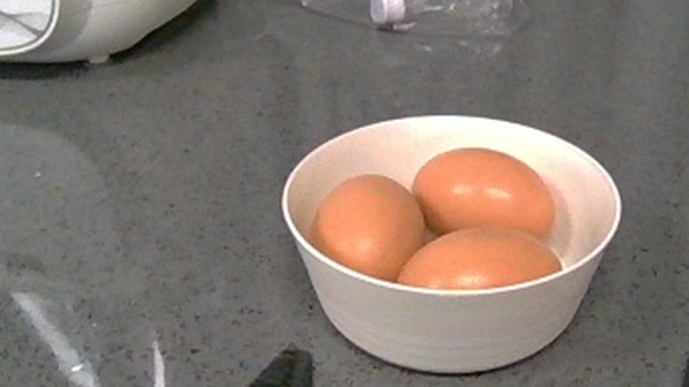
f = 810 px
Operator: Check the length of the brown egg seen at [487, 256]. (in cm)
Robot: Probably 4.8 cm.
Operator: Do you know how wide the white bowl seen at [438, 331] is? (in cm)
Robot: It measures about 10.8 cm.
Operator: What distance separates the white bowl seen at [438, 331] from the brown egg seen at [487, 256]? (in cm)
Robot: It's about 2.9 cm.
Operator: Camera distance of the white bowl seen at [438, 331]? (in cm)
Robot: Estimated at 25.0 cm.
